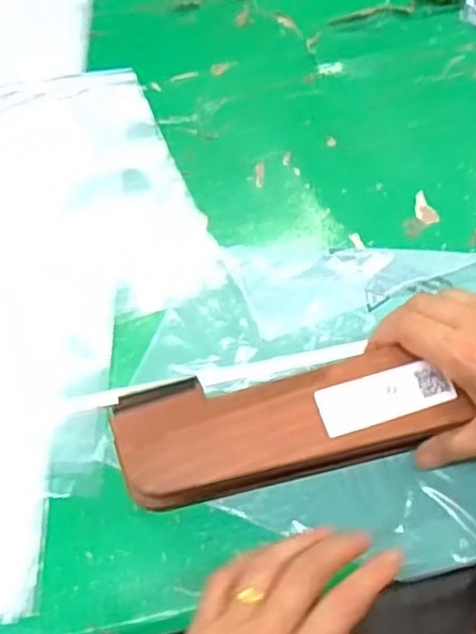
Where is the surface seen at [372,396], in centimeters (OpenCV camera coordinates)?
(7.8, 4.6, 40.1)

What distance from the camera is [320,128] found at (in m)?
0.56

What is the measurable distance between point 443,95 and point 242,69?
15.5 centimetres

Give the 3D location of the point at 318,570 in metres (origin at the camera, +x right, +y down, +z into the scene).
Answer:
(0.041, 0.130, 0.345)

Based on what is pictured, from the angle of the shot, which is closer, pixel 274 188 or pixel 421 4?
pixel 274 188

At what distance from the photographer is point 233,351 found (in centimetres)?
47.9

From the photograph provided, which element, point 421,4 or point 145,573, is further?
point 421,4

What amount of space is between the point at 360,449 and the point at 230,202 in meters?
0.22

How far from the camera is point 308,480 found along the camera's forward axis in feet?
1.44

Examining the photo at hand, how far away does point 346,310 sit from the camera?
488 millimetres

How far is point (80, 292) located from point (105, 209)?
6.6 centimetres

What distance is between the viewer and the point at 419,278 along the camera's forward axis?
1.611 ft

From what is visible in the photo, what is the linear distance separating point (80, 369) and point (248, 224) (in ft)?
0.51

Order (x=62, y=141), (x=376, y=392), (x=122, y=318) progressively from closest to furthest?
(x=376, y=392), (x=122, y=318), (x=62, y=141)

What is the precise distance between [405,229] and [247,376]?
6.22 inches

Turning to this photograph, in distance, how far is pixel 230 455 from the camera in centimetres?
38.8

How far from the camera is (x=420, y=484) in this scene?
433mm

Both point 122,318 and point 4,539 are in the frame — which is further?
point 122,318

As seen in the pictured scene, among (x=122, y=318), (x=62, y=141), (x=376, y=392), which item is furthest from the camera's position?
(x=62, y=141)

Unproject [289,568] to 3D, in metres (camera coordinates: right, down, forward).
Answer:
(0.026, 0.129, 0.347)

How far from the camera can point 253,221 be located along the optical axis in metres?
0.52

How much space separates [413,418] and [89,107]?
328 millimetres

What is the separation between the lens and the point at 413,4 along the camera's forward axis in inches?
23.37
